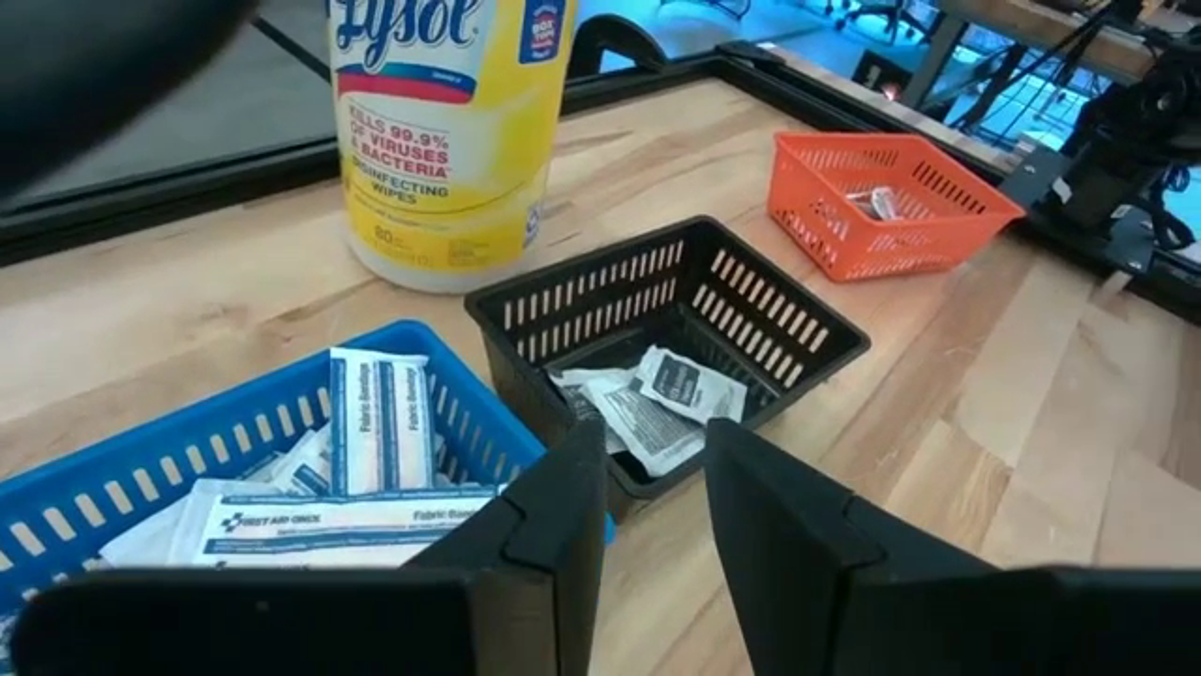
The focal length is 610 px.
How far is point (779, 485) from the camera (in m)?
0.077
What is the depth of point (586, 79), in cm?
55.1
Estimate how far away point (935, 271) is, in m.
0.467
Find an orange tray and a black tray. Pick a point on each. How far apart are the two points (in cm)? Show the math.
Orange tray: pixel (899, 196), depth ≈ 51.2 cm
Black tray: pixel (704, 303), depth ≈ 35.4 cm
Offset across the image ≈ 21.7 cm
Depth offset = 51.2 - 35.4 = 15.8 cm
Straight-line distance = √(offset across the image² + depth offset²) = √(21.7² + 15.8²) = 26.8 cm
